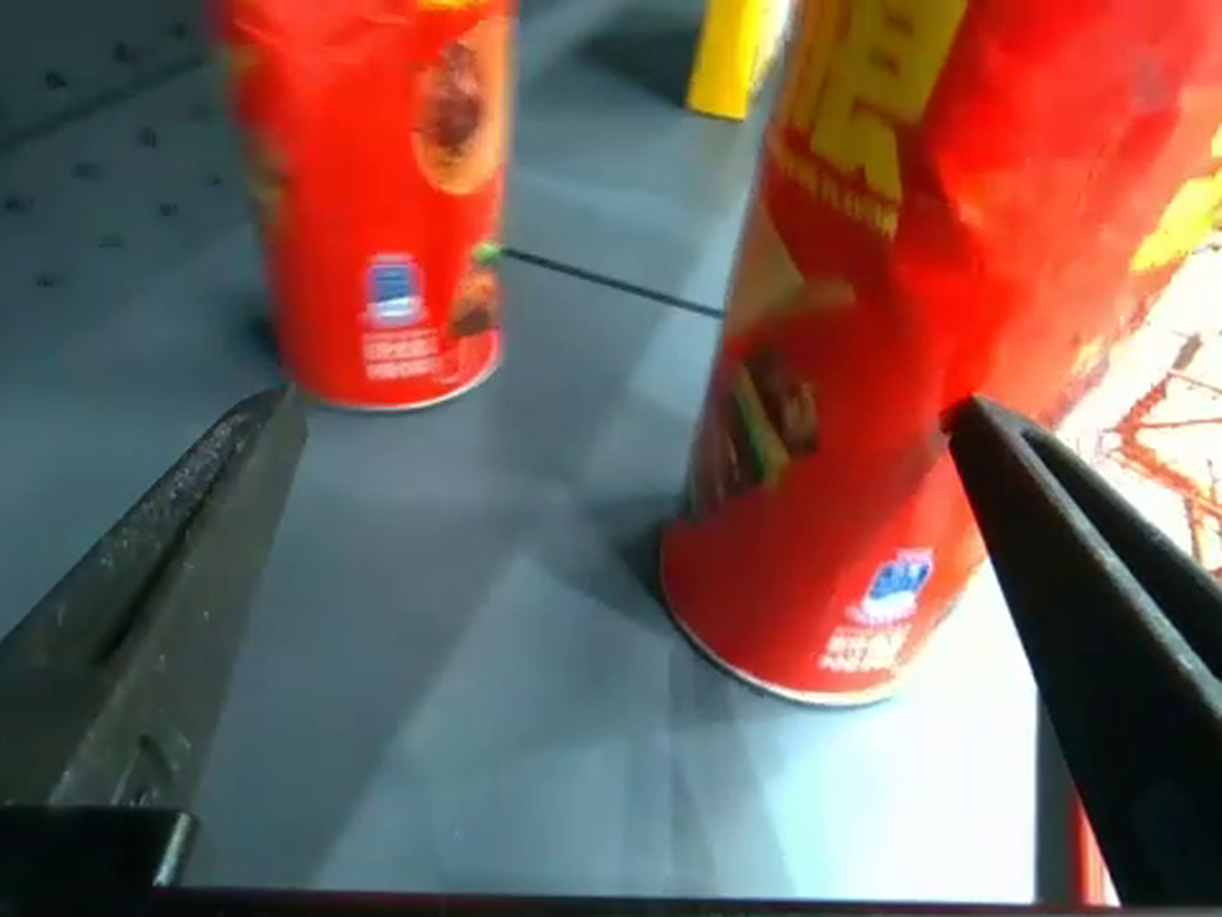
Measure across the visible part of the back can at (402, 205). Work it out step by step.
Actual size ≈ 6.0 cm
Edges: (260, 205), (502, 205)
Size in pixels = 502 - 260 = 242 px
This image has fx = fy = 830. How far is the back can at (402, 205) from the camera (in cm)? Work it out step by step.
Distance from the camera = focal length × actual size / size in pixels = 830 × 6.0 / 242 = 20.6 cm
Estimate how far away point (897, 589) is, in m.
0.15
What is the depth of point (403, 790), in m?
0.16
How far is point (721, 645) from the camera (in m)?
0.18
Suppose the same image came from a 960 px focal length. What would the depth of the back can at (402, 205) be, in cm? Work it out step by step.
Distance from the camera = focal length × actual size / size in pixels = 960 × 6.0 / 242 = 23.8 cm
